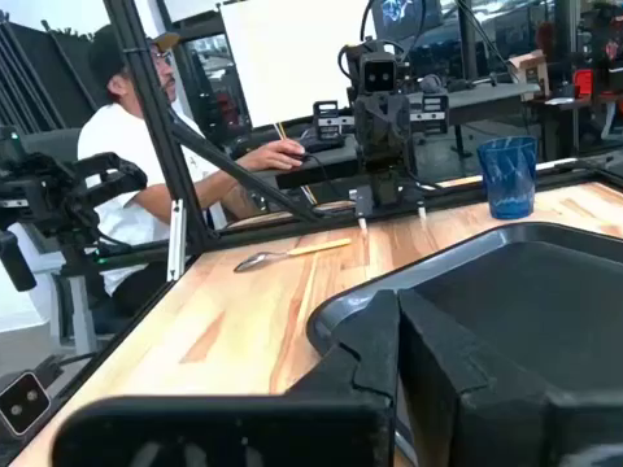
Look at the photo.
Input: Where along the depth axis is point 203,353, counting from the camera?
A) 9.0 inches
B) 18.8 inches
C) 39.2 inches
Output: B)
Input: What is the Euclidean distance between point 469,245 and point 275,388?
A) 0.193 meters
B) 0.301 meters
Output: B)
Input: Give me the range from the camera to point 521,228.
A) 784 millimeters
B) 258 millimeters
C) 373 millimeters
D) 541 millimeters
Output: D)
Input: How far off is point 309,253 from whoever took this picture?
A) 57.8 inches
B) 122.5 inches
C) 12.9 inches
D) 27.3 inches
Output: D)
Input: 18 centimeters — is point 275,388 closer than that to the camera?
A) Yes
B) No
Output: B)
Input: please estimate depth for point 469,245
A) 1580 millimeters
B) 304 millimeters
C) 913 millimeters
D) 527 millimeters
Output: D)
